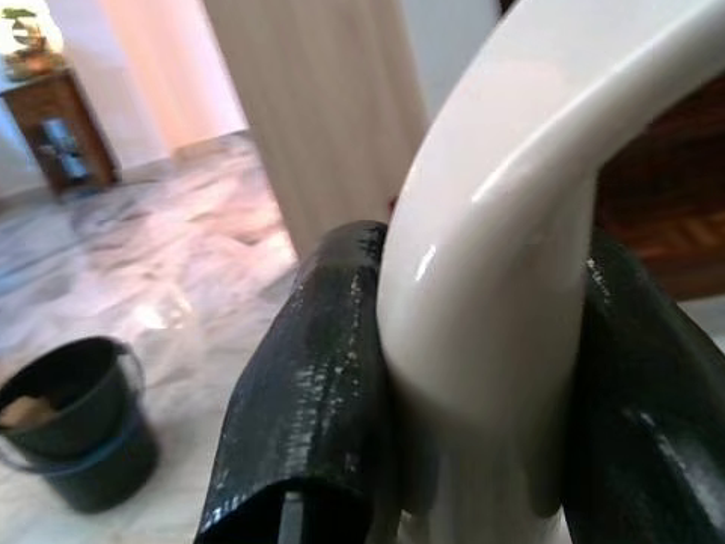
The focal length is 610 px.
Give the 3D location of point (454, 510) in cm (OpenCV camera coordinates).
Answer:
(1.0, 2.6, 6.9)

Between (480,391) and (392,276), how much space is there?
1.4 cm

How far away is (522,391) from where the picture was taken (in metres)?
0.06

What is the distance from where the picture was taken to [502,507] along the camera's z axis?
69mm

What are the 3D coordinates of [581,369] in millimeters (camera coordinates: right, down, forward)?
(22, 10, 63)

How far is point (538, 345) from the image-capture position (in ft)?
0.19

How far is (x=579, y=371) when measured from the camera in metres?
0.06

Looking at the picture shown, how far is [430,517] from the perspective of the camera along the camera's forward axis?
7.2 cm

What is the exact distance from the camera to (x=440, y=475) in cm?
6.7

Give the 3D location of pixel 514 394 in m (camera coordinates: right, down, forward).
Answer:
(0.015, 0.012, 0.059)

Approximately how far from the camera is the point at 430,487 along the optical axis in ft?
0.23

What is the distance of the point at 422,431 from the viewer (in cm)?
6.4

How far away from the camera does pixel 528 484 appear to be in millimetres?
68
